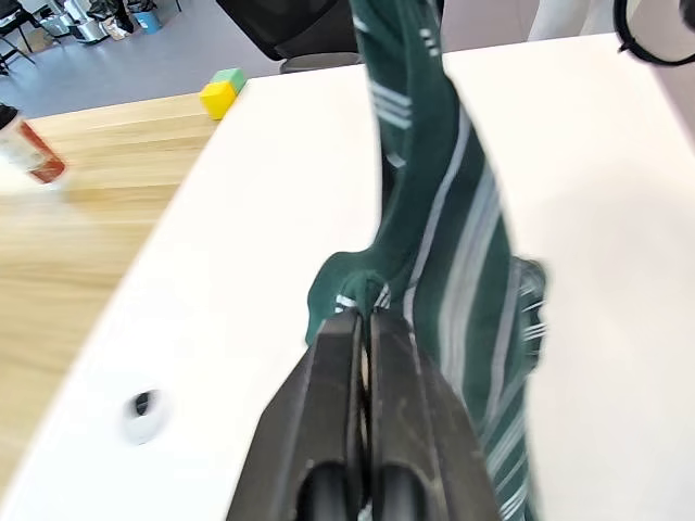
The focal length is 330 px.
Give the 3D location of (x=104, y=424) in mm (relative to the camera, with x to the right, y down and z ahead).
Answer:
(-259, 147, 339)

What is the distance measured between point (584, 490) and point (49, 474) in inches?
19.03

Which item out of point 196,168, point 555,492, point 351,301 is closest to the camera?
point 351,301

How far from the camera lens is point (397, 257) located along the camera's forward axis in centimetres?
10.7

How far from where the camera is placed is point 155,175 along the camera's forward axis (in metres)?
0.567

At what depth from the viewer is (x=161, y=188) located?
54.5cm

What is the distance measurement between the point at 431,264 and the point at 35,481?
18.03 inches

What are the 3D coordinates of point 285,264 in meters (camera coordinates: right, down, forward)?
(-0.087, -0.023, 0.405)

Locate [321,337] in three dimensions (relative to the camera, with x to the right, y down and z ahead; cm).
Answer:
(-0.8, 1.3, 7.6)

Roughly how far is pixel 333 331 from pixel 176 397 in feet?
1.098

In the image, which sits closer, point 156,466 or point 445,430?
point 445,430

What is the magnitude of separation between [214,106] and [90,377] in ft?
1.649

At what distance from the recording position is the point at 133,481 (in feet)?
1.000

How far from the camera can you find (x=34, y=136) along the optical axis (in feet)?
1.838

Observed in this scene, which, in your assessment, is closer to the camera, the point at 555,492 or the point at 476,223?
the point at 476,223

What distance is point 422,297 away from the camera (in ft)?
0.364

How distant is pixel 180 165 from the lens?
0.565 meters

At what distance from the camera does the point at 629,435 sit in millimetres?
248

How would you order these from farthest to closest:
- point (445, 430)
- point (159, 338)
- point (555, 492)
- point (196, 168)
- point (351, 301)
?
1. point (196, 168)
2. point (159, 338)
3. point (555, 492)
4. point (351, 301)
5. point (445, 430)

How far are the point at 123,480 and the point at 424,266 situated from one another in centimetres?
36.5

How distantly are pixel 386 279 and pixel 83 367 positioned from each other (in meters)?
0.439

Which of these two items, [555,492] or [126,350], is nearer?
[555,492]

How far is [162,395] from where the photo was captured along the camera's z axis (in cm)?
34.3
